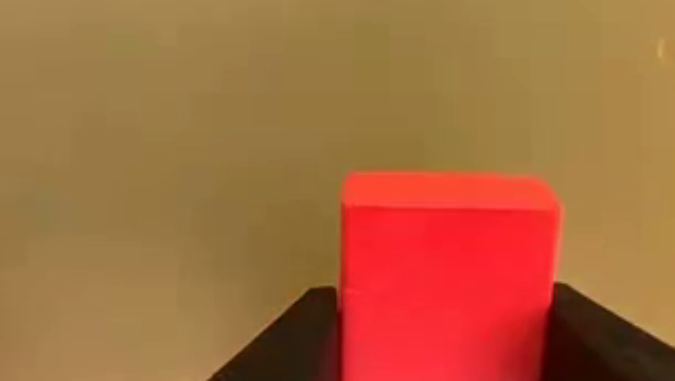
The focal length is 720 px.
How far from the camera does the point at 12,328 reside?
0.132 m

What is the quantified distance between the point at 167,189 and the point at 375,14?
46 millimetres

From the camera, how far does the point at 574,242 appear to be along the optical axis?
0.443ft

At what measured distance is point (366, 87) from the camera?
0.125 metres

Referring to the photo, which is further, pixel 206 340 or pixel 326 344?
pixel 206 340

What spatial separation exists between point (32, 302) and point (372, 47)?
0.244ft

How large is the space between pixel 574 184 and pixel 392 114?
1.44 inches

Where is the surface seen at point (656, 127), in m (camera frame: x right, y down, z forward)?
(0.058, -0.012, 0.130)

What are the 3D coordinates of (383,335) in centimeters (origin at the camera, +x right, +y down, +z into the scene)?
(0.7, 2.0, 10.2)

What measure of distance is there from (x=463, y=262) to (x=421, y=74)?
41 millimetres

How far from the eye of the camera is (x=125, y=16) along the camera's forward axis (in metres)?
0.119

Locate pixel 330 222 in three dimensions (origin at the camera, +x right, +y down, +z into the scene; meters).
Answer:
(-0.001, 0.006, 0.131)

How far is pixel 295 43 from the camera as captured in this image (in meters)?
0.122

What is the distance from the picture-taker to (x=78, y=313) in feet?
0.432

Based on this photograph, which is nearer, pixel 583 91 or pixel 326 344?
pixel 326 344

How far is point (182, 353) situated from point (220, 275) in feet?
0.055

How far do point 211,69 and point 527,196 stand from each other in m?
0.056

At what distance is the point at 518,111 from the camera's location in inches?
5.03

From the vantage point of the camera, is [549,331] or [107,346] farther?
[107,346]

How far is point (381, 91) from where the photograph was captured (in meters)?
0.125

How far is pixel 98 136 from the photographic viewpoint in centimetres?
12.4
